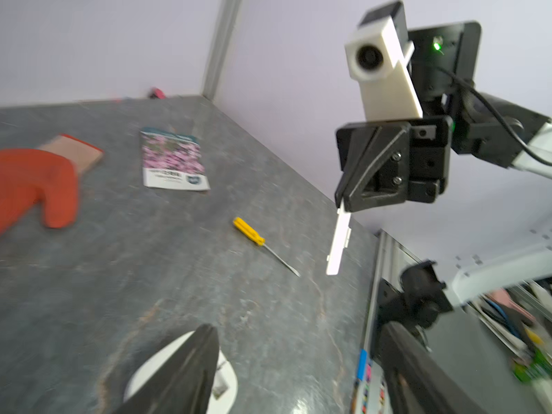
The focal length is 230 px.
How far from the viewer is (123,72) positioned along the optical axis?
56.9 cm

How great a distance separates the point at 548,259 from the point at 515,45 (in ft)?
1.397

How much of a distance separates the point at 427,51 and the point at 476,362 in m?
0.647

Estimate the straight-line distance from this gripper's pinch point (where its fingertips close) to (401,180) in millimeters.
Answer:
147

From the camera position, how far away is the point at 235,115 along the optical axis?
30.74 inches

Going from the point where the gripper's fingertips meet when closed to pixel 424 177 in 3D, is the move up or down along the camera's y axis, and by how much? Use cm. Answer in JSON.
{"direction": "up", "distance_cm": 7.3}

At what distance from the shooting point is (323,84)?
0.626 metres

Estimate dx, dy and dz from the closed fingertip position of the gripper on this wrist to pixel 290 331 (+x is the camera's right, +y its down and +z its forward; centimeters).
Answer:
(1.6, 13.4, 27.3)

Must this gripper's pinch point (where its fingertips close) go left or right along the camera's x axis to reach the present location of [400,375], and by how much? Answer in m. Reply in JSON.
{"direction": "right", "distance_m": 0.032}

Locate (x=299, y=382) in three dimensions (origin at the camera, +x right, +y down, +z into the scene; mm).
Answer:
(34, 230, 325)

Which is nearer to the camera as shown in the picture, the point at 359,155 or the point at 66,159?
the point at 359,155

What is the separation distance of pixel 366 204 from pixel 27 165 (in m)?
0.451

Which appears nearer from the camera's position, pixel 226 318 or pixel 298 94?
pixel 226 318

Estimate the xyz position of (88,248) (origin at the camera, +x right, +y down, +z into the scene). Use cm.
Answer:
(-24.5, 5.1, 33.0)

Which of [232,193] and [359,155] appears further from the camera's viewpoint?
[232,193]

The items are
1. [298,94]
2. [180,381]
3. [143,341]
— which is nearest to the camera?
[180,381]

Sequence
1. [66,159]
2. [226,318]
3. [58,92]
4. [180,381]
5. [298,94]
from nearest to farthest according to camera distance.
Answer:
[180,381] < [226,318] < [66,159] < [58,92] < [298,94]

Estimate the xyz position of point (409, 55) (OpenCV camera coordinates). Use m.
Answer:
(0.105, -0.112, 0.173)

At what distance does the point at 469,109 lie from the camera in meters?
0.211

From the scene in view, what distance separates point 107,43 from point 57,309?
19.35 inches

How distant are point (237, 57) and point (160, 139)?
0.377 meters

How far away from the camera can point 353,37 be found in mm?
159

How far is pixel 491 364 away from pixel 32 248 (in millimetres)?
889

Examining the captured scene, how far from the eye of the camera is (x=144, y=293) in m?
0.321

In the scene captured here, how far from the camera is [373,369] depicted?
1.262 ft

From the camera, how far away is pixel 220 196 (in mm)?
502

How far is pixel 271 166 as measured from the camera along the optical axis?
675 mm
